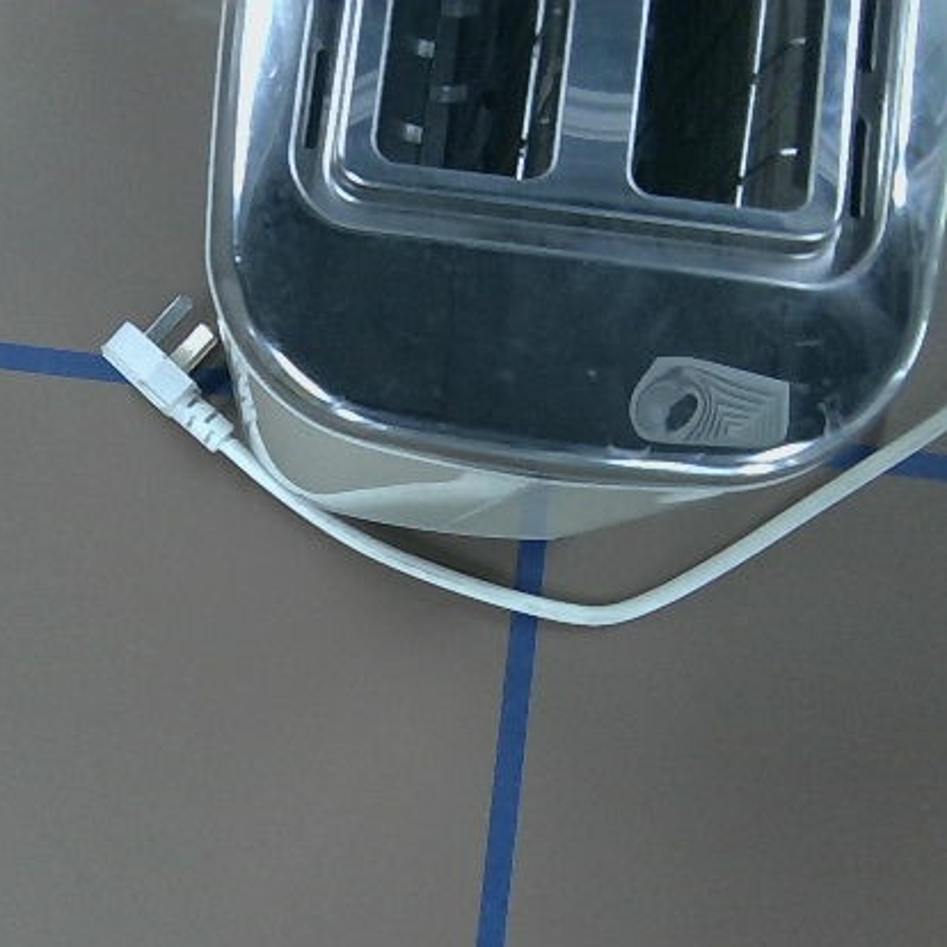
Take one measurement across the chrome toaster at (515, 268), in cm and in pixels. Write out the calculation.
Real size: about 14.4 cm
Edge pixels: (211, 268), (936, 268)
Apparent size = 936 - 211 = 725 px
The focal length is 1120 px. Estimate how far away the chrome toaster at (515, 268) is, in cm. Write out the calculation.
Depth = focal length * real size / apparent size = 1120 * 14.4 / 725 = 22.2 cm
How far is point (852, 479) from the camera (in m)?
0.401
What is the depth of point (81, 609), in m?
0.398
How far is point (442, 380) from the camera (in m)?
0.217
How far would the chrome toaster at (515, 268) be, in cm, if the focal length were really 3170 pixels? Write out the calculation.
Depth = focal length * real size / apparent size = 3170 * 14.4 / 725 = 63.0 cm
